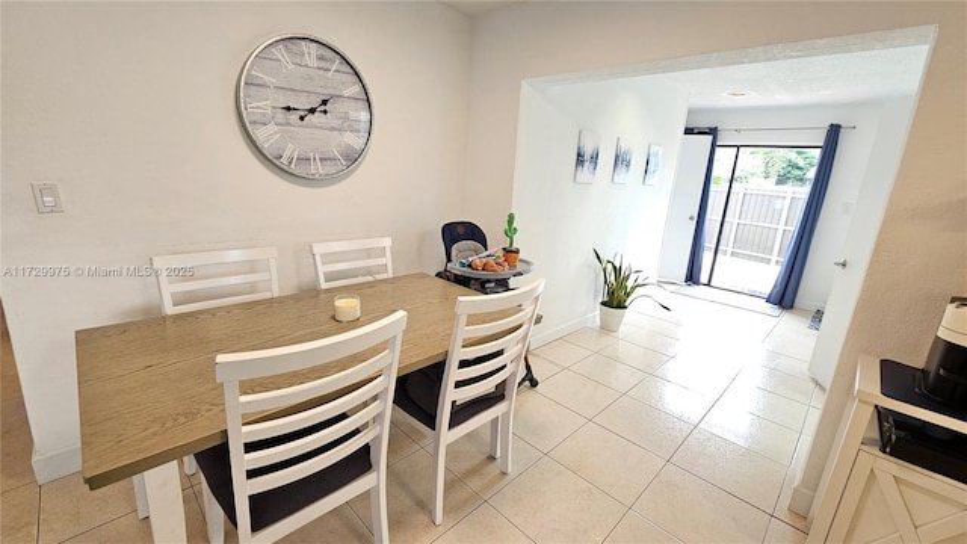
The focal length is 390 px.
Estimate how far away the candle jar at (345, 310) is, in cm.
166.1
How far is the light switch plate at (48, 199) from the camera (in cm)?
153.0
